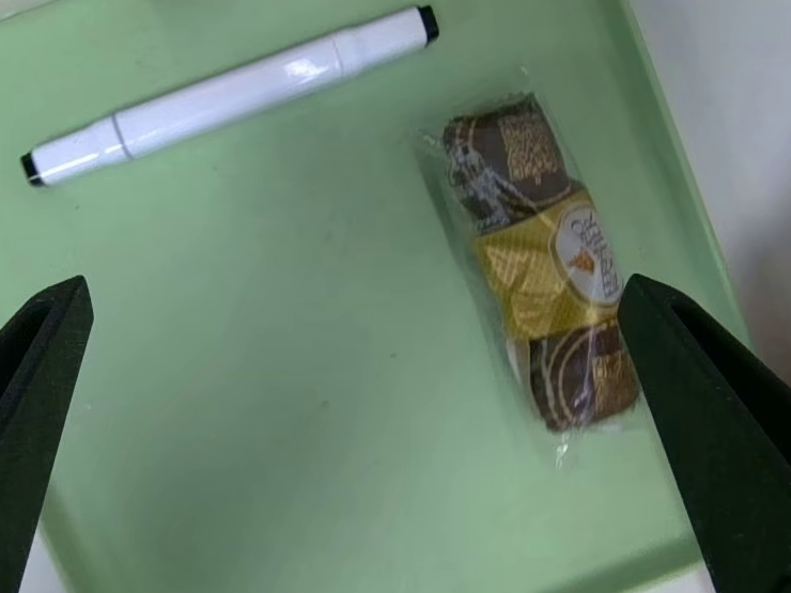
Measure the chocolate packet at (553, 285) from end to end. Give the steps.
Real size ~ 11.4 cm
Endpoints: (474, 113), (615, 420)
Size in pixels = sqrt((615 - 474)**2 + (420 - 113)**2) = 338 px
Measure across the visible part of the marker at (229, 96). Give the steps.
Real size ~ 15.2 cm
Endpoints: (25, 172), (436, 21)
Size in pixels = sqrt((436 - 25)**2 + (172 - 21)**2) = 438 px
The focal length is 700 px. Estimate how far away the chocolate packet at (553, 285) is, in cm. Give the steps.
Depth = focal length * real size / size in pixels = 700 * 11.4 / 338 = 23.6 cm
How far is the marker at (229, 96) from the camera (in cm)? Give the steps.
Depth = focal length * real size / size in pixels = 700 * 15.2 / 438 = 24.3 cm
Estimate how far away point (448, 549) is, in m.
0.269
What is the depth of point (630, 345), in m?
0.113
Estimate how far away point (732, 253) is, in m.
0.261
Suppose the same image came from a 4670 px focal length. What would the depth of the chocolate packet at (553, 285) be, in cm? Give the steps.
Depth = focal length * real size / size in pixels = 4670 * 11.4 / 338 = 157.5 cm
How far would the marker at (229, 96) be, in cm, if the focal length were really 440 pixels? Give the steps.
Depth = focal length * real size / size in pixels = 440 * 15.2 / 438 = 15.3 cm
